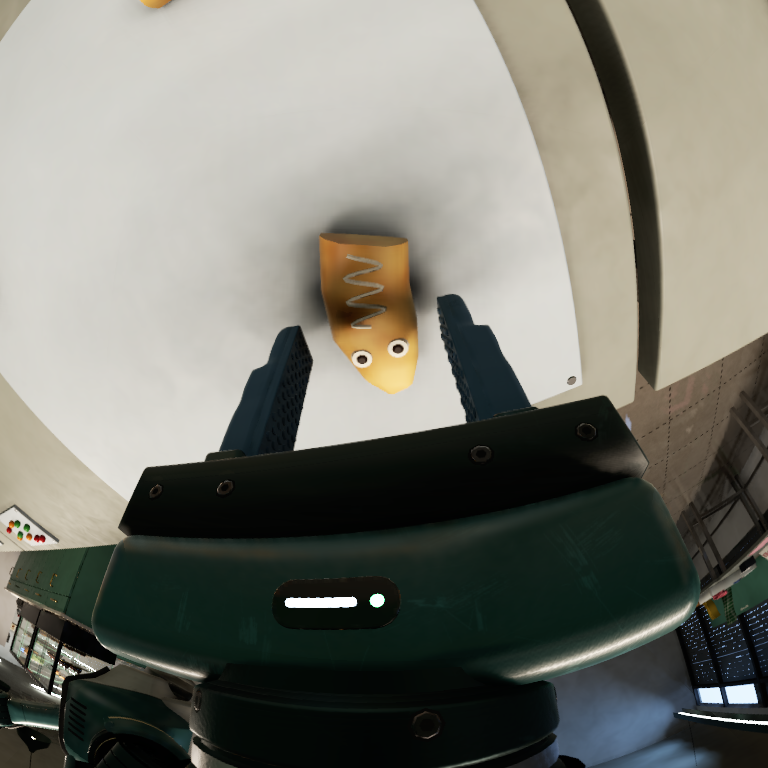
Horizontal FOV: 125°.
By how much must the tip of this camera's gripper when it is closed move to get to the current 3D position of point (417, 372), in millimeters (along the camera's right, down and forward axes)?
(24, 17, 40)

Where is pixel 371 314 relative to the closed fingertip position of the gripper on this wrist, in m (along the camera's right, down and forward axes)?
(0.000, -0.006, -0.005)

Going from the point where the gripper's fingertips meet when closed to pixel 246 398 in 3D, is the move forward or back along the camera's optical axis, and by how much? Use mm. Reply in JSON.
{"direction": "back", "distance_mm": 39}

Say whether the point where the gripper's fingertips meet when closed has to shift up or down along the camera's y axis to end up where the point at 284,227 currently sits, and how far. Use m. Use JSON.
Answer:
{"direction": "up", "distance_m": 0.045}

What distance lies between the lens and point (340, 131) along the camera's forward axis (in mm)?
116

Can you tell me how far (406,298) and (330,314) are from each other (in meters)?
0.034

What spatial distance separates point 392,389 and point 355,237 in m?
0.074

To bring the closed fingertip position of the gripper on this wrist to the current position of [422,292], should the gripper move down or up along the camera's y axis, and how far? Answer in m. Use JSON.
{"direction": "up", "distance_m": 0.020}

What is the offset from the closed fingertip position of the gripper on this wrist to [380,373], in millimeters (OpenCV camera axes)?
(4, 18, 15)

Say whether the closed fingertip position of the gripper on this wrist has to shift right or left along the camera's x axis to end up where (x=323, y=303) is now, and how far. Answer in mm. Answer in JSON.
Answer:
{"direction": "left", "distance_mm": 24}

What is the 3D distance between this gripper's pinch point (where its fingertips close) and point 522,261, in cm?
7.9

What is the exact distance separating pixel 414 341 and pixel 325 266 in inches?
2.08

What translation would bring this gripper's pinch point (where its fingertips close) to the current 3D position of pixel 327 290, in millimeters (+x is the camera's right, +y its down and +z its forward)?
(-18, -15, -9)

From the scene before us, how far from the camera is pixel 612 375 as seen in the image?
206 mm

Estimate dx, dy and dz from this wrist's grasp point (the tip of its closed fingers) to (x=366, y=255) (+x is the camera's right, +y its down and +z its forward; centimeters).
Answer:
(-0.1, -2.6, -2.0)

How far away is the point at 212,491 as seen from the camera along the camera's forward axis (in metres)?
0.065

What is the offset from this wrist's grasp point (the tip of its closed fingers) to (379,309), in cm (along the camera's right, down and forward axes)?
(0.3, -0.8, -0.6)

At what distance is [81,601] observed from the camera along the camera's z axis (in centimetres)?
164.1

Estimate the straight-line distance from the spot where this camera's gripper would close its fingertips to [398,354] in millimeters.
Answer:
17

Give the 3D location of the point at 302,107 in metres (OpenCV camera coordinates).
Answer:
(-0.033, -0.110, 0.108)
